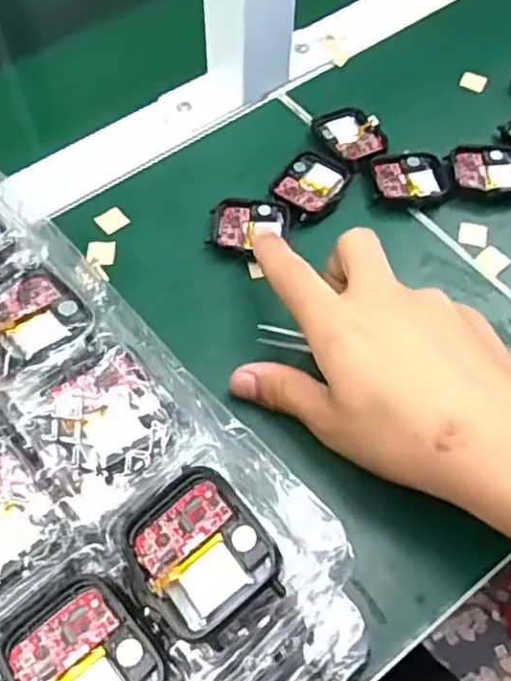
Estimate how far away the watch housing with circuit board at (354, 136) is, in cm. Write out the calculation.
Endpoints: (321, 147), (379, 121)
Physical size ≈ 3.9 cm
Size in the image = √((379 − 321)² + (147 − 121)²) = 64 px
Focal length ≈ 690 px
Distance = focal length × physical size / size in the image = 690 × 3.9 / 64 = 42.0 cm
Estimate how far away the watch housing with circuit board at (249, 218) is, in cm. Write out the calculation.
Endpoints: (209, 228), (288, 228)
Physical size ≈ 4.5 cm
Size in the image = 288 − 209 = 79 px
Distance = focal length × physical size / size in the image = 690 × 4.5 / 79 = 39.3 cm
